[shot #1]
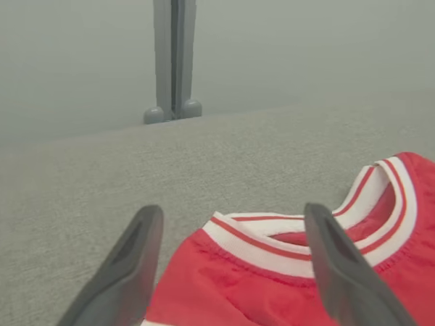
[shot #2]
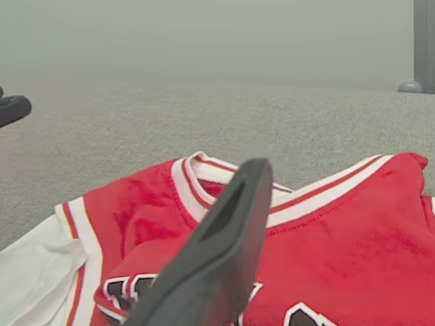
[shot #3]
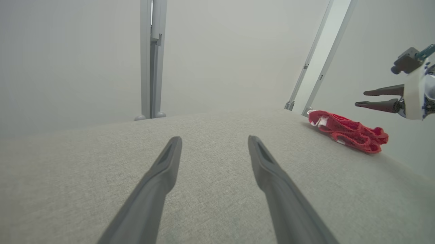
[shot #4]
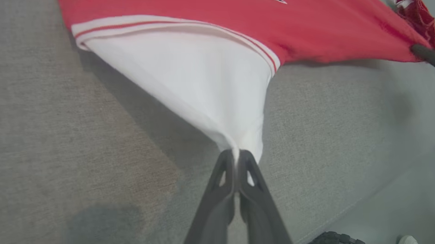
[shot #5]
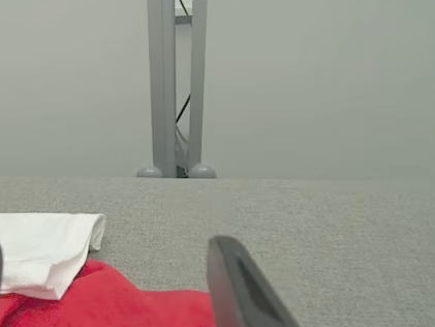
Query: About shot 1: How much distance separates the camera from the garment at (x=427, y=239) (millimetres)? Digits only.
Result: 194
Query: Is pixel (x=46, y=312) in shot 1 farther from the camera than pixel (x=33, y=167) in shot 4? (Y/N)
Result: Y
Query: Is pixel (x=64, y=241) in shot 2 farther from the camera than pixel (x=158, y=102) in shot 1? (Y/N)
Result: N
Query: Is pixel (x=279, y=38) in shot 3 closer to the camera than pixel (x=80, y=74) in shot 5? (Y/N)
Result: N
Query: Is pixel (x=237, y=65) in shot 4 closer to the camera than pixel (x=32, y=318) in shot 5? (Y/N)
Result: Y
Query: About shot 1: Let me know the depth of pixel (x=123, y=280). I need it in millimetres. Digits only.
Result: 77
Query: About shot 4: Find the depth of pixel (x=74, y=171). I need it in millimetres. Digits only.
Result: 137
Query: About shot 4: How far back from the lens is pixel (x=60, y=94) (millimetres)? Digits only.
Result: 146
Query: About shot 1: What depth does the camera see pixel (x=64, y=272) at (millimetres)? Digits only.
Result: 194
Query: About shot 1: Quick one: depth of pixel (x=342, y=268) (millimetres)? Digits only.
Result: 76
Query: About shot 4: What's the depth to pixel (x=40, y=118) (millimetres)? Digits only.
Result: 137
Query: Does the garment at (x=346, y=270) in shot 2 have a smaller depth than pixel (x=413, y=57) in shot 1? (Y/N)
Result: Y
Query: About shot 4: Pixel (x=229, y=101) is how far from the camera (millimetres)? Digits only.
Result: 136
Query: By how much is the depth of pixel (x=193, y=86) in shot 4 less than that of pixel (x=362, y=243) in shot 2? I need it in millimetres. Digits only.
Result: 80
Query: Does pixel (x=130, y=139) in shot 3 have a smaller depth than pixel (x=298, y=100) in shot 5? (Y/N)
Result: Y
